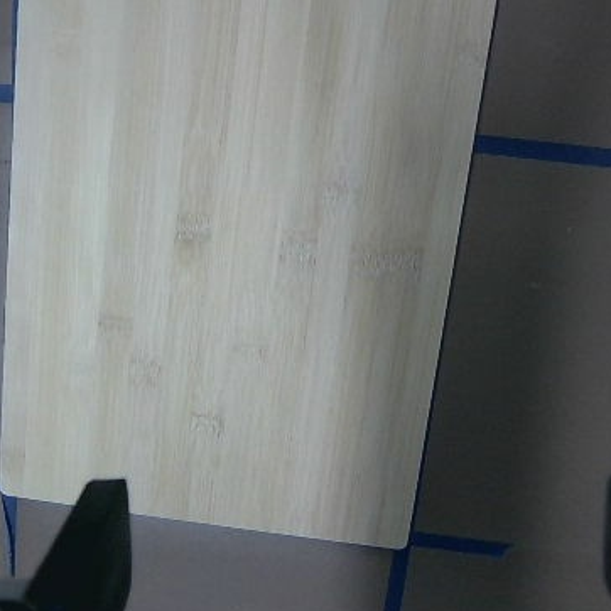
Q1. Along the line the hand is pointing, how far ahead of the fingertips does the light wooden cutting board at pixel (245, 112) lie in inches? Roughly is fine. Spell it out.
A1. ten inches

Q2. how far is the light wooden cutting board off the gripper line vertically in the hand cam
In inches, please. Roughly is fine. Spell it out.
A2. up by three inches

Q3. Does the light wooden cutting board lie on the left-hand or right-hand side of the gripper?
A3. left

